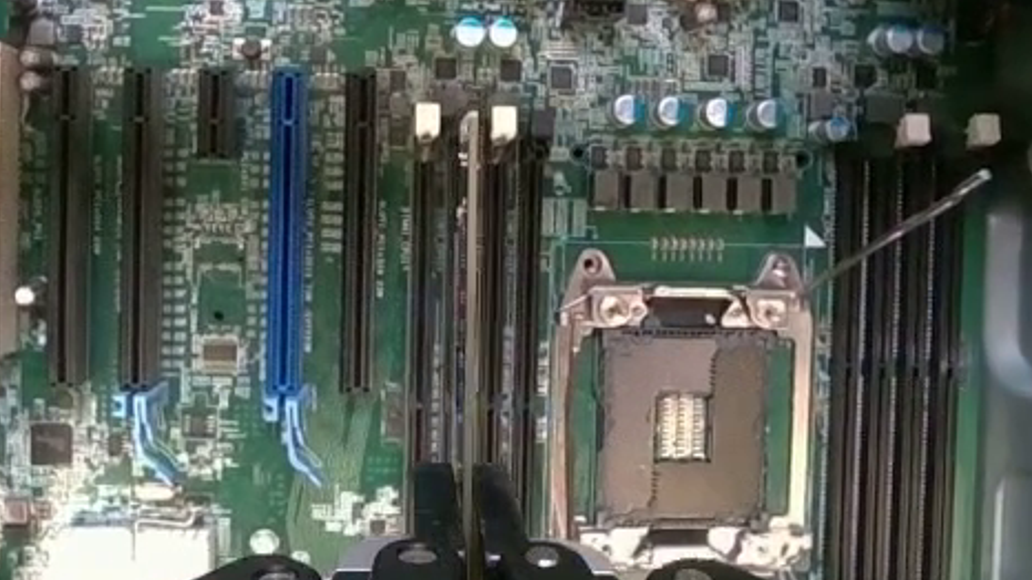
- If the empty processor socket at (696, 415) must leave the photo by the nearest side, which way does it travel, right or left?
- right
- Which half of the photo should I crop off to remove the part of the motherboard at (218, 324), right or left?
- left
